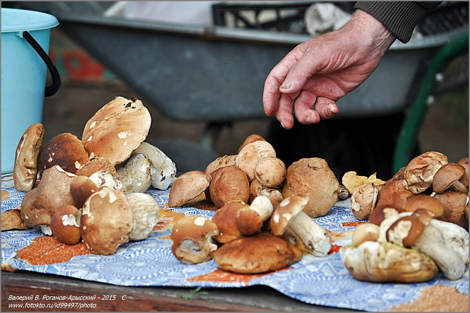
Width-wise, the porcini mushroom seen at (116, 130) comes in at 111 millimeters.
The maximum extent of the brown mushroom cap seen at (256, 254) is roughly 106 millimeters.
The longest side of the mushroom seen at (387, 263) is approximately 112 millimeters.
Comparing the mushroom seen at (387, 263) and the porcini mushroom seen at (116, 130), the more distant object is the porcini mushroom.
